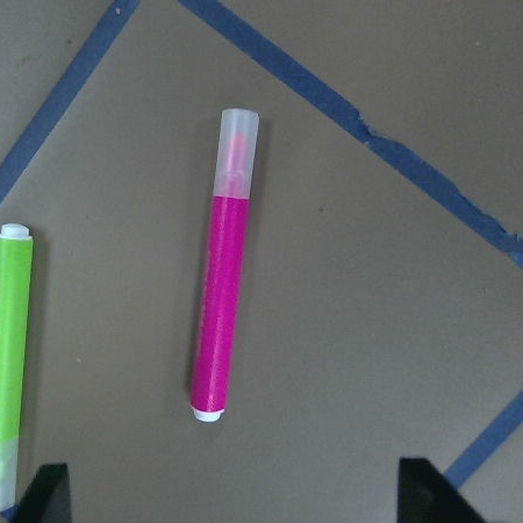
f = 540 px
gripper to the green marker pen at pixel <8, 372>: go left or go right?
a) left
b) right
a
Give the depth of the green marker pen at pixel <8, 372> relative to the camera.
a) 24 cm
b) 99 cm
c) 49 cm
a
I'd like the distance from the camera to the magenta-pink marker pen at pixel <222, 295>.
a) 22 cm
b) 49 cm
c) 10 cm
d) 5 cm
a
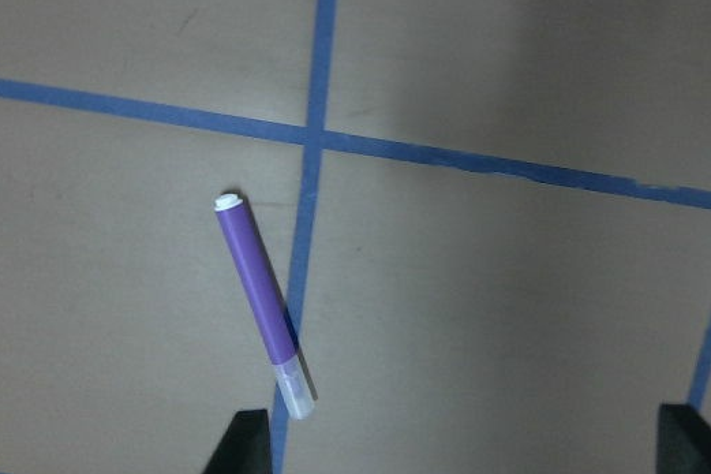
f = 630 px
gripper to the purple marker pen at pixel <258, 302>: go left or go right?
a) right
b) left
b
Give the depth of the purple marker pen at pixel <258, 302> relative to the camera.
a) 13 cm
b) 35 cm
c) 21 cm
d) 8 cm
b
